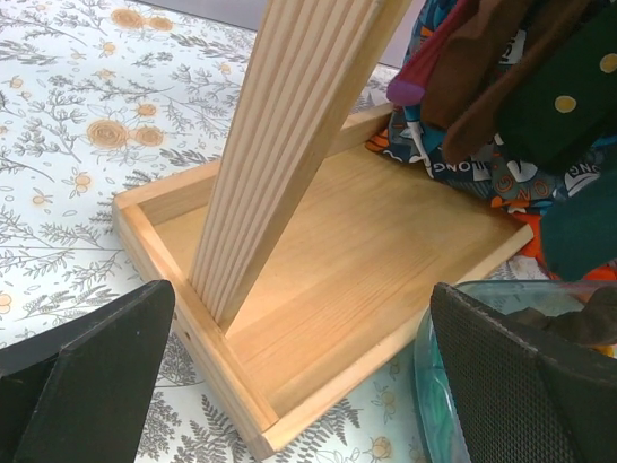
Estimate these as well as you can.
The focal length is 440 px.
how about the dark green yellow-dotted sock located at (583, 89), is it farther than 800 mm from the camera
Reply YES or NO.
NO

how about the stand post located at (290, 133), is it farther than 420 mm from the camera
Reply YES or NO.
NO

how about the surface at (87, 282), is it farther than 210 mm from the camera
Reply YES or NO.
YES

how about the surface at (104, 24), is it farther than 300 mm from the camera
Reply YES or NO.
YES

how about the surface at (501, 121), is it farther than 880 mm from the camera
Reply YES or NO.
NO

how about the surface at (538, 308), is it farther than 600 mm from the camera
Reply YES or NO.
NO

